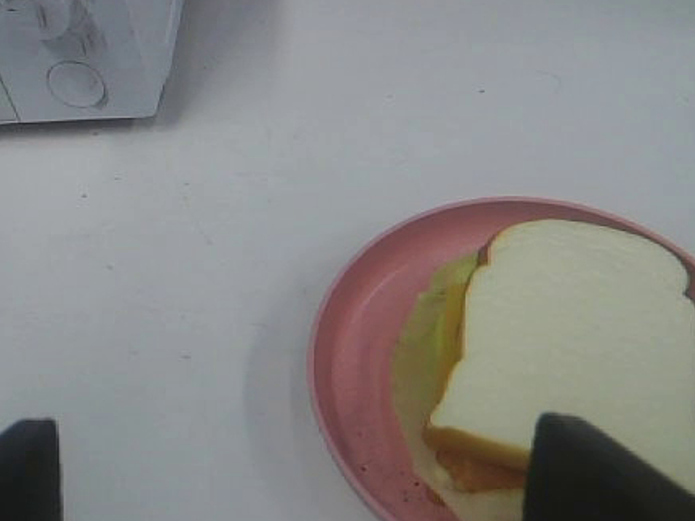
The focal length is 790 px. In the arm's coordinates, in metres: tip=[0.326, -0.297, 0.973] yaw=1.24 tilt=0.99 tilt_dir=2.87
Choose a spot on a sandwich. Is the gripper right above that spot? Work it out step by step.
Sandwich: at (581, 344)
Going straight down, the gripper lands: below the image
Error right in the image ≈ 0.115 m
Error up in the image ≈ 0.130 m
Image right, in the arm's axes = (cos(yaw), sin(yaw)) = (cos(1.24), sin(1.24)) = (0.325, 0.946)
Image up, in the arm's axes = (-sin(yaw), cos(yaw)) = (-0.946, 0.325)
Move = error right × image right + error up × image up = 0.115 × (0.325, 0.946) + 0.130 × (-0.946, 0.325) = (-0.086, 0.151) m
New position = tip + move = (0.326, -0.297) + (-0.086, 0.151) = (0.240, -0.146) m
Distance to move = √((-0.086)² + 0.151²) = 0.174 m
Lined up (within 0.02 m)? 0.174 ≥ 0.02, so no
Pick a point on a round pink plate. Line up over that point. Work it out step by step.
Round pink plate: at (345, 332)
Going straight down, the gripper lands: below the image
Error right in the image ≈ 0.014 m
Error up in the image ≈ 0.166 m
Image right, in the arm's axes = (cos(yaw), sin(yaw)) = (cos(1.24), sin(1.24)) = (0.325, 0.946)
Image up, in the arm's axes = (-sin(yaw), cos(yaw)) = (-0.946, 0.325)
Move = error right × image right + error up × image up = 0.014 × (0.325, 0.946) + 0.166 × (-0.946, 0.325) = (-0.152, 0.067) m
New position = tip + move = (0.326, -0.297) + (-0.152, 0.067) = (0.174, -0.230) m
Distance to move = √((-0.152)² + 0.067²) = 0.166 m
Lined up to begin with (within 0.02 m)? 0.166 ≥ 0.02, so no
